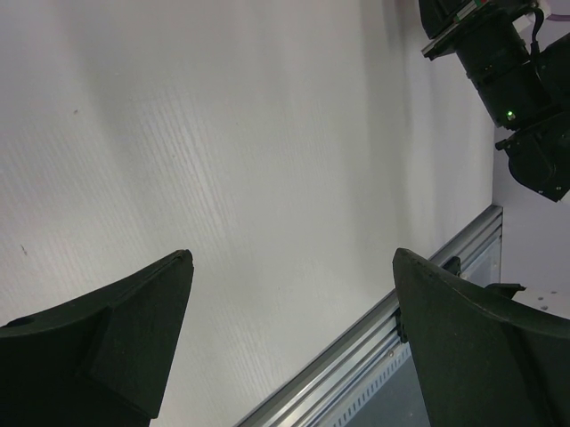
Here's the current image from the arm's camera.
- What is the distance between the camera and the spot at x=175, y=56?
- roughly 10.6 inches
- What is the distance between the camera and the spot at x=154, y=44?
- roughly 10.2 inches
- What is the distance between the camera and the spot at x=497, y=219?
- roughly 30.5 inches
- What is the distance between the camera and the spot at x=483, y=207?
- roughly 28.2 inches
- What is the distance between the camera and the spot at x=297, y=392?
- roughly 17.4 inches
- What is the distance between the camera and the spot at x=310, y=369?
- roughly 18.0 inches
